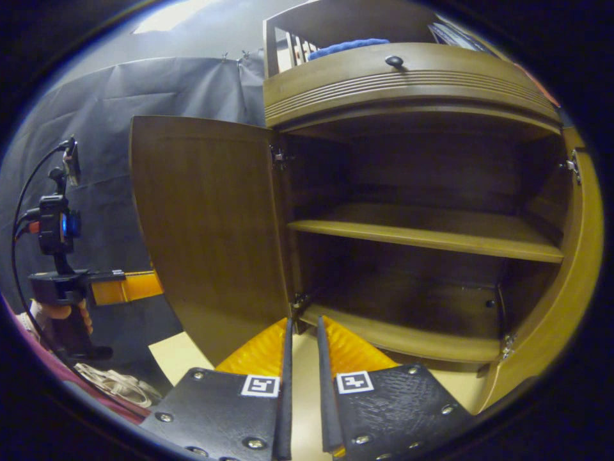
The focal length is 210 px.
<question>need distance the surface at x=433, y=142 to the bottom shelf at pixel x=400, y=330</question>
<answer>~56.0 cm</answer>
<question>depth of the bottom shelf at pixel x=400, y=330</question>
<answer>~41.3 cm</answer>
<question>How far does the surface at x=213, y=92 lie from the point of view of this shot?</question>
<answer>~64.1 cm</answer>
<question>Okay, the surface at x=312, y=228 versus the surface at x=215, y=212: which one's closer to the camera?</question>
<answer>the surface at x=215, y=212</answer>
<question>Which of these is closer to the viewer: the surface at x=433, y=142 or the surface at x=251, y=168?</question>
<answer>the surface at x=251, y=168</answer>
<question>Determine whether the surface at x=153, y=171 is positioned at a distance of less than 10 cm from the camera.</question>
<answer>nope</answer>
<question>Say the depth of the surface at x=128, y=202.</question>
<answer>~63.4 cm</answer>
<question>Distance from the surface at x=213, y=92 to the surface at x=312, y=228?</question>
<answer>~84.5 cm</answer>
